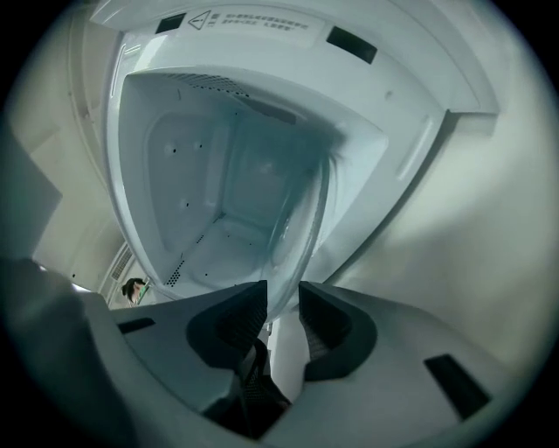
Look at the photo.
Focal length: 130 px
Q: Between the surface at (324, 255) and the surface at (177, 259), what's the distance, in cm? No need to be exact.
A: 26cm
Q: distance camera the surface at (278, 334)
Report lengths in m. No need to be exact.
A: 0.20m
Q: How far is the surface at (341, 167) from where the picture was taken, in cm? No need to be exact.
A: 10cm
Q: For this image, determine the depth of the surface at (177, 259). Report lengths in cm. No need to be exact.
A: 21cm
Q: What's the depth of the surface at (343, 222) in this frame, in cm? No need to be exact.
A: 8cm
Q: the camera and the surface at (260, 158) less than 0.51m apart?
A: yes
